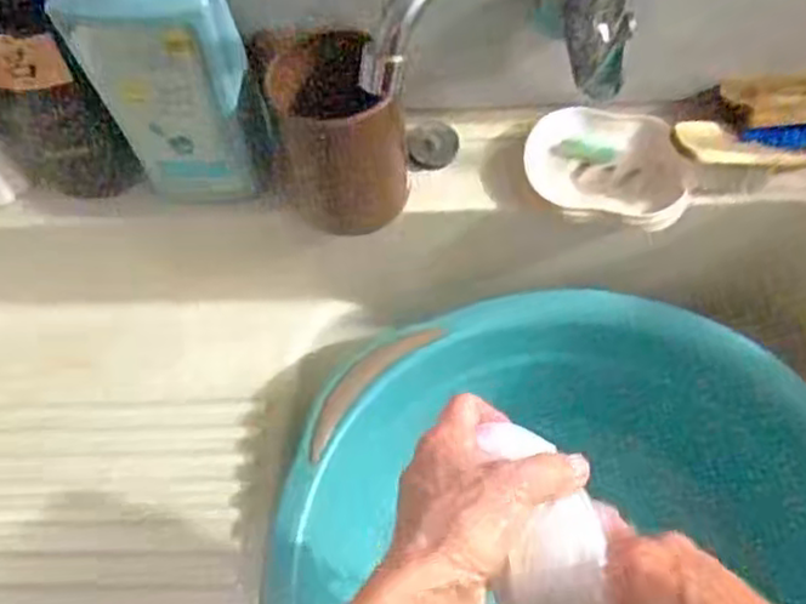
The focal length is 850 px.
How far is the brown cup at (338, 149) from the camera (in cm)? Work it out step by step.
Opposite edges: (325, 31), (350, 236)
Actual size ≈ 13.5 cm
Size in pixels = √((350 - 325)² + (236 - 31)²) = 207 px
Distance = focal length · actual size / size in pixels = 850 · 13.5 / 207 = 55.4 cm
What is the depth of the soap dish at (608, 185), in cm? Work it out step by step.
Opposite edges: (524, 142), (695, 185)
Actual size ≈ 12.0 cm
Size in pixels = √((695 - 524)² + (185 - 142)²) = 176 px
Distance = focal length · actual size / size in pixels = 850 · 12.0 / 176 = 58.0 cm
